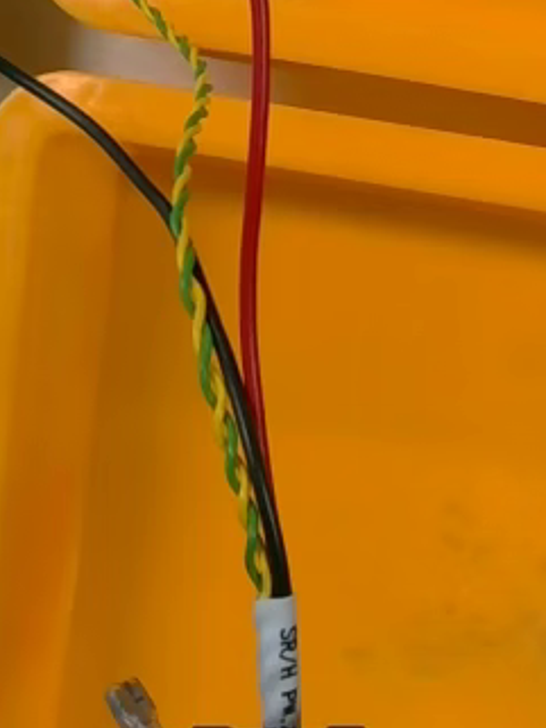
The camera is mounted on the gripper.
how far is it the surface at (282, 250) to the surface at (515, 350)
a) 81 mm
b) 38 mm
c) 173 mm
d) 366 mm
a)
I'm wondering how far the surface at (497, 89) is from the surface at (422, 171).
a) 5 mm
b) 12 mm
c) 56 mm
d) 26 mm
d)
How far away does the surface at (408, 459) sit from the point where this was shot?
a) 298 mm
b) 149 mm
a)
